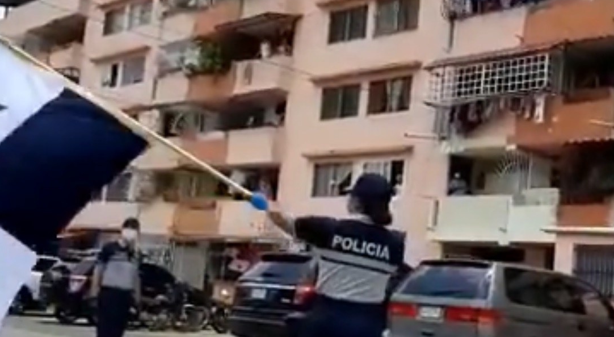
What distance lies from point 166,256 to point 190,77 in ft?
21.0

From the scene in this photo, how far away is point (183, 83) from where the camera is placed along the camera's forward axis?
41.8 metres

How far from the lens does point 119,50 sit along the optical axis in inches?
1883

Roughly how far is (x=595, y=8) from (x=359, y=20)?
10123 mm

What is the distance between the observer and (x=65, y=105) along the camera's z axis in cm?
580

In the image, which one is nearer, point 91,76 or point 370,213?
point 370,213

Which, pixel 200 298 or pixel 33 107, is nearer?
pixel 33 107

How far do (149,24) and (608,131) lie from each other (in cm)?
2574

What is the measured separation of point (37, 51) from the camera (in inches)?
2272

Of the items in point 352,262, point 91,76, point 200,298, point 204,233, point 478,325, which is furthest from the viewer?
point 91,76

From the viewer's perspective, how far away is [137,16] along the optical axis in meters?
47.3

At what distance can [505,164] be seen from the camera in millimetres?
28529

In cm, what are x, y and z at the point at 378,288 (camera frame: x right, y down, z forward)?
(32, 53, 508)

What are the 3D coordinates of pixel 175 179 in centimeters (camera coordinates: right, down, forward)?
(-499, 42, 4414)

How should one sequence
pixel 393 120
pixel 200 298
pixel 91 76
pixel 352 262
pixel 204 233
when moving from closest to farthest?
1. pixel 352 262
2. pixel 200 298
3. pixel 393 120
4. pixel 204 233
5. pixel 91 76

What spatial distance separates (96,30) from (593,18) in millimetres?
29642

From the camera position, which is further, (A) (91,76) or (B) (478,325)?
(A) (91,76)

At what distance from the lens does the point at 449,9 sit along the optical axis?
97.2 feet

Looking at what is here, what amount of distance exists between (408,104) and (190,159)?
25636mm

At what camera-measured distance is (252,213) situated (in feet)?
118

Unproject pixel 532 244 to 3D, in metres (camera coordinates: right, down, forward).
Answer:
(5.17, 1.74, 26.11)

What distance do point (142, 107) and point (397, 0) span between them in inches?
590

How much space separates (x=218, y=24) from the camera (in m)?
39.0
